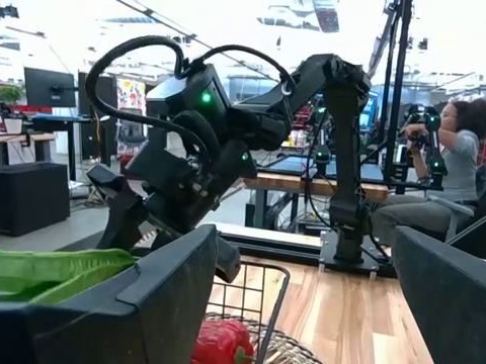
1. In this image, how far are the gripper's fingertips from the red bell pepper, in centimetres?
The red bell pepper is located 29.9 centimeters from the end effector's fingertips.
